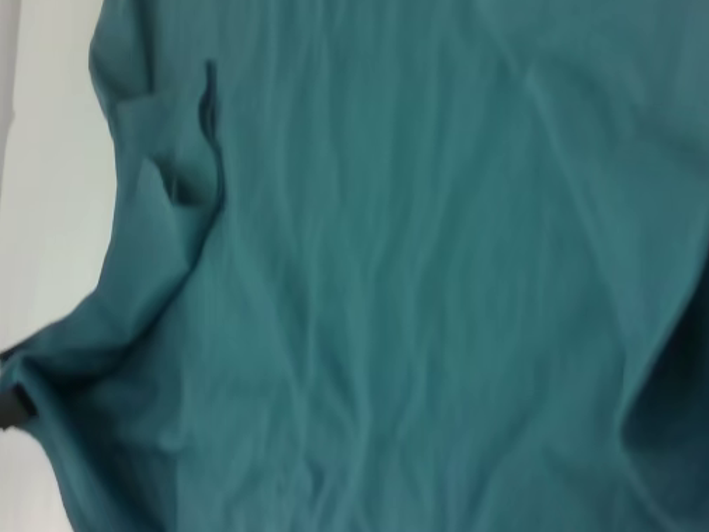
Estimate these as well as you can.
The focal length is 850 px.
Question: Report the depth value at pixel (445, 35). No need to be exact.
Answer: 30 cm.

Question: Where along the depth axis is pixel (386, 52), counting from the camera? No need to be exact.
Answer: The camera is 33 cm from pixel (386, 52).

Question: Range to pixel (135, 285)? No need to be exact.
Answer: Close to 49 cm.

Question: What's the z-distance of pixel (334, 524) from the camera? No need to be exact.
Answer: I'd estimate 32 cm.

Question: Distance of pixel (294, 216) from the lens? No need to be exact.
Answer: That's 37 cm.

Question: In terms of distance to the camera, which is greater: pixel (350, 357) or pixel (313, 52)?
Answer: Pixel (313, 52) lies farther out.

